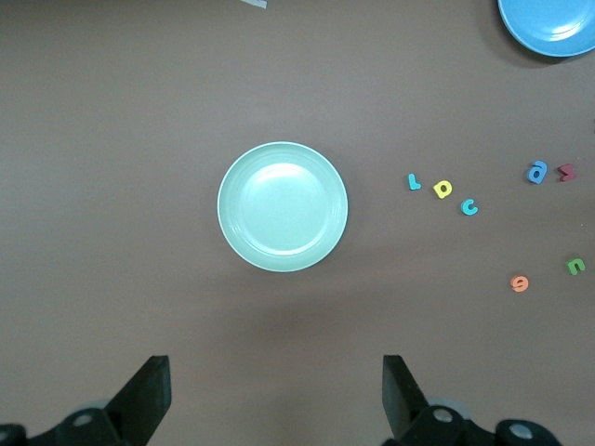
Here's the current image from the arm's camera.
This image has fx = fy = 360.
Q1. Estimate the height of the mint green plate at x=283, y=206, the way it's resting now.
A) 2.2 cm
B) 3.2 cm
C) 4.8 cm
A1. A

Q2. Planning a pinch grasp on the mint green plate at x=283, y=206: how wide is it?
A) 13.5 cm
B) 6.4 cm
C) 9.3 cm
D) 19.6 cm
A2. D

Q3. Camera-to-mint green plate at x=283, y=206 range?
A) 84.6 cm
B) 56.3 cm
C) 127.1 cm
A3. B

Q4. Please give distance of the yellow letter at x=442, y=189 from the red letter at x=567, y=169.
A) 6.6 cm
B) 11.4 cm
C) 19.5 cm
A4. C

